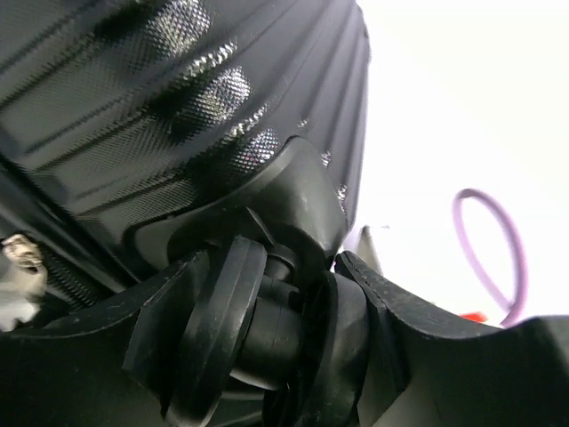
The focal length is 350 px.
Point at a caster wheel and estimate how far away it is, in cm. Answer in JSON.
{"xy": [218, 334], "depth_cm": 7.9}
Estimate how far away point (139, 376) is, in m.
0.074
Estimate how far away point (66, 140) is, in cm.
11.1
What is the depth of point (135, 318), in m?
0.076
